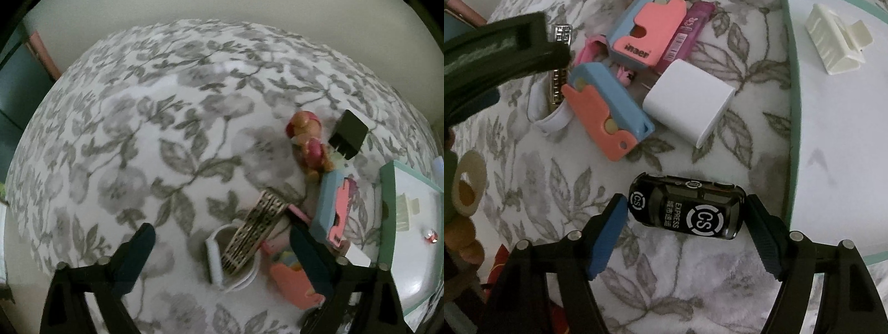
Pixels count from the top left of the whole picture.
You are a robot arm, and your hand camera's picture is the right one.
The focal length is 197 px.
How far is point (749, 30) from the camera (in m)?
0.131
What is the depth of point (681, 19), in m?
0.124
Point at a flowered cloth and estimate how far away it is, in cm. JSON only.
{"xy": [712, 270], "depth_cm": 11.3}
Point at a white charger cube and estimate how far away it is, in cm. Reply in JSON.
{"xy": [689, 102], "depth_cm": 10.5}
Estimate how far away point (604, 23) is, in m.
0.158
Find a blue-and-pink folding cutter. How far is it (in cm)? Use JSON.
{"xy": [608, 111], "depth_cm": 11.1}
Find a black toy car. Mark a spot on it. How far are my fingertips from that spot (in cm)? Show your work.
Where the fingertips would meet: at (684, 197), depth ≈ 12.9 cm
Black toy car: at (687, 209), depth ≈ 9.6 cm
Ahead = object depth − fingertip depth = 9.6 − 12.9 = -3.3 cm
Right of the fingertips ≈ 0.1 cm
Down from the fingertips ≈ -0.3 cm
Straight-line distance = √(ahead² + right² + down²) = √((-3.3)² + 0.1² + (-0.3)²) = 3.3 cm
